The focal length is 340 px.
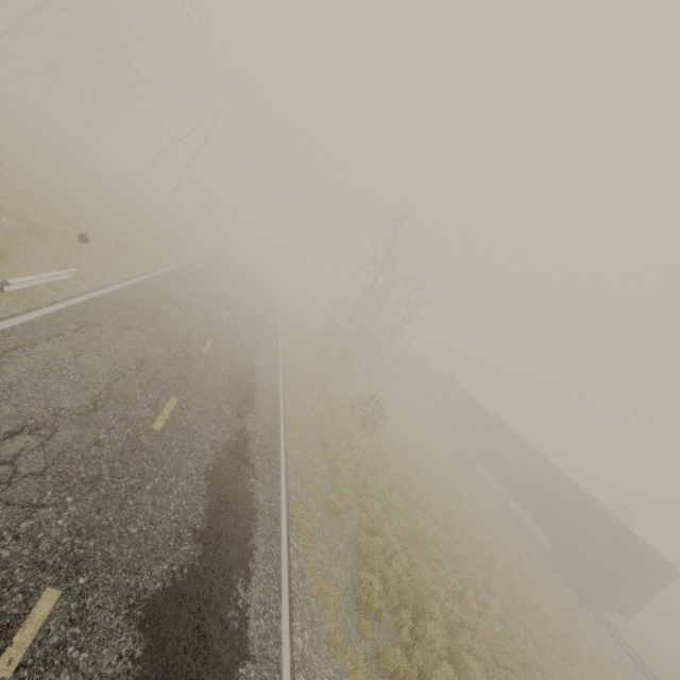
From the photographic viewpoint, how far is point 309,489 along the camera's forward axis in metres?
10.2

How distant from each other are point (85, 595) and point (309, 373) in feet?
53.5

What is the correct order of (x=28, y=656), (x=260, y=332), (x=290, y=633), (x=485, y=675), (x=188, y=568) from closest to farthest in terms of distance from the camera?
1. (x=28, y=656)
2. (x=188, y=568)
3. (x=290, y=633)
4. (x=485, y=675)
5. (x=260, y=332)

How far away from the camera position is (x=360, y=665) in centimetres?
646

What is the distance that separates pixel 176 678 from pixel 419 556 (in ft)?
28.2

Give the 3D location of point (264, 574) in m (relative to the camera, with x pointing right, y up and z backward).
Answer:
(-1.45, -4.47, -6.49)

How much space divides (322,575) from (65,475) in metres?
5.68

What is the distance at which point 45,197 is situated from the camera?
544 inches

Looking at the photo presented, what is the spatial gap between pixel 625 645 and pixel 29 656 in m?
27.7

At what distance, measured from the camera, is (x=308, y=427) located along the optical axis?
14086 mm

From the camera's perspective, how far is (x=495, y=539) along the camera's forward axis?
19594 mm

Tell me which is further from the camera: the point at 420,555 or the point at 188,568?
the point at 420,555

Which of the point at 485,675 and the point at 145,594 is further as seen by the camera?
the point at 485,675

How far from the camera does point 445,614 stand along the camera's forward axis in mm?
9812

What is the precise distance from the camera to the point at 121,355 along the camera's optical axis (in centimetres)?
880

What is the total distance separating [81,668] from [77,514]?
1.90 meters

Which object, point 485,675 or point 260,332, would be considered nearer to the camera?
point 485,675

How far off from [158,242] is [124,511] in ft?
64.1

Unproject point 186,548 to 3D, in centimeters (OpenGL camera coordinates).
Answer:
(-259, -352, -573)

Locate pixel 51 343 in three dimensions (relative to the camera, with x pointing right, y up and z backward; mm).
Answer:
(-6350, -82, -7484)

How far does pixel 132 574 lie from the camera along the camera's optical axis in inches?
190

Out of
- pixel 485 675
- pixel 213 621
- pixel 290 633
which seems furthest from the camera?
pixel 485 675
